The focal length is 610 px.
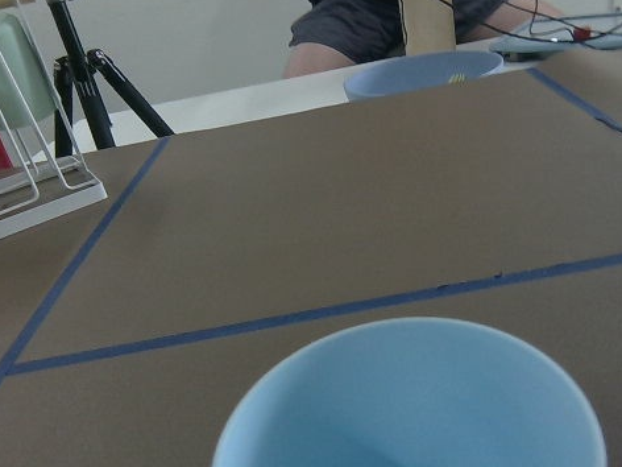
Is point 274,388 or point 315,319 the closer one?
point 274,388

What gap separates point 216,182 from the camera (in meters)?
0.49

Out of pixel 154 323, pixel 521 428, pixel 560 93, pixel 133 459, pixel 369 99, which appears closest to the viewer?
pixel 521 428

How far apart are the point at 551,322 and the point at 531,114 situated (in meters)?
0.25

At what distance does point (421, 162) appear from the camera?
1.407ft

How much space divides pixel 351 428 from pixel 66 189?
1.435ft

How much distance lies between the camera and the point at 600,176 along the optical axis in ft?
1.17

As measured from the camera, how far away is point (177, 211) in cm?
45.7

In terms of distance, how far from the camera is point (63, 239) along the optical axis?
0.46 meters

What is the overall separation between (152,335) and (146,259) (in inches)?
3.56

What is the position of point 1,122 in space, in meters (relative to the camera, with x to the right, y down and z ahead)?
(-0.256, -0.092, 0.530)

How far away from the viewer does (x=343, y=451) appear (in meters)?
0.16

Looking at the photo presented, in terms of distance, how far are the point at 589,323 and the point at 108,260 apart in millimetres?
300

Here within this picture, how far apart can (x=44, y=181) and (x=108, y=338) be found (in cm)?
29.2

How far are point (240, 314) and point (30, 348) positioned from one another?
11.8 cm

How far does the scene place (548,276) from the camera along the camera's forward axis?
283mm

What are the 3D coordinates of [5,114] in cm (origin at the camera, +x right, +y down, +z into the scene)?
(-25.4, -9.9, 53.3)

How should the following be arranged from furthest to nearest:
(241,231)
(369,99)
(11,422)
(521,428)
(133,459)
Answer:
(369,99), (241,231), (11,422), (133,459), (521,428)

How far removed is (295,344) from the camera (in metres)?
0.28

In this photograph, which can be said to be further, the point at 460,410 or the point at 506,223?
the point at 506,223

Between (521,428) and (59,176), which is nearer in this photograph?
(521,428)

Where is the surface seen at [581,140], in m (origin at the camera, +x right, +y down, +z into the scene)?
(0.181, -0.062, 0.401)

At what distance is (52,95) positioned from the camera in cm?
56.1
